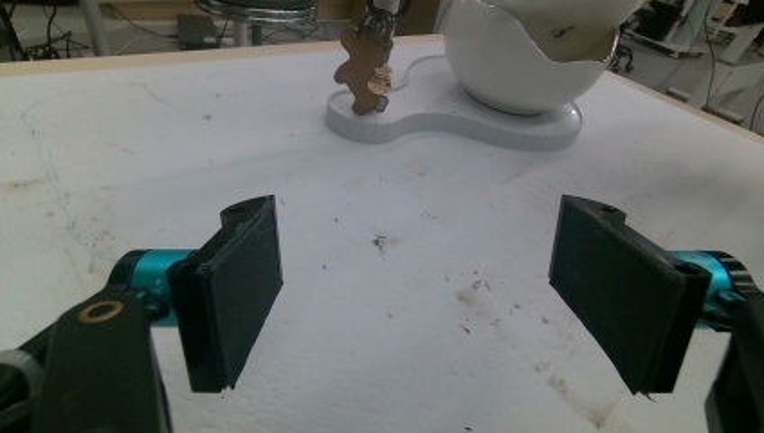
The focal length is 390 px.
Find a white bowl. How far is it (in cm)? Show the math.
Pixel: (523, 83)
Opposite edges: (445, 45), (597, 78)
Size in the image = sqrt((597 - 445)^2 + (78 - 45)^2) = 156 px
Physical size ≈ 12.0 cm
Distance = focal length * physical size / size in the image = 390 * 12.0 / 156 = 30.0 cm
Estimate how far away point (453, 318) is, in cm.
17.6
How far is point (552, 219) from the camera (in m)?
0.25
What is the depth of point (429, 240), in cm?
21.2
